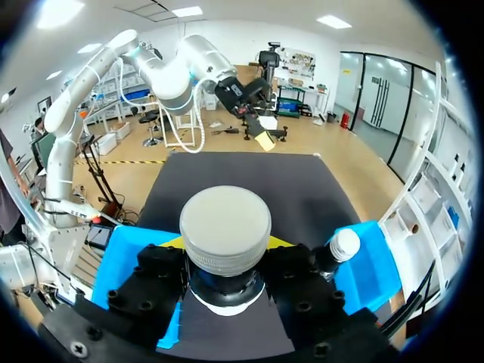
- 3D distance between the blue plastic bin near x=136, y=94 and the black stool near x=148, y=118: 202.1 centimeters.
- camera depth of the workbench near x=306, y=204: 45.5 centimeters.
